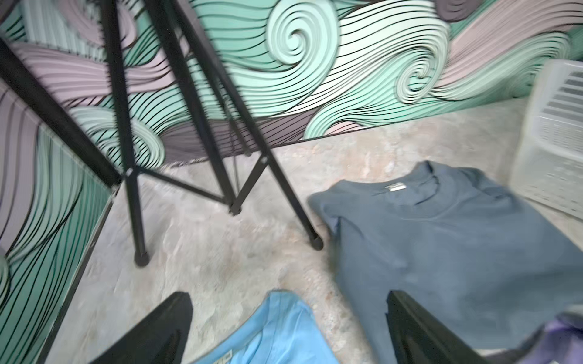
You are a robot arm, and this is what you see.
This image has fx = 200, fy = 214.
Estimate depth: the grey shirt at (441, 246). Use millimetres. 283mm
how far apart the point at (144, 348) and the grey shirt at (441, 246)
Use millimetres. 339mm
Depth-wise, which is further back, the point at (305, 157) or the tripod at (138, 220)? the point at (305, 157)
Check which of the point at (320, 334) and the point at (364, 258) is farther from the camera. the point at (364, 258)
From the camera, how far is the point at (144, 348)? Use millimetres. 65mm
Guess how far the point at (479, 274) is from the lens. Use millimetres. 248mm
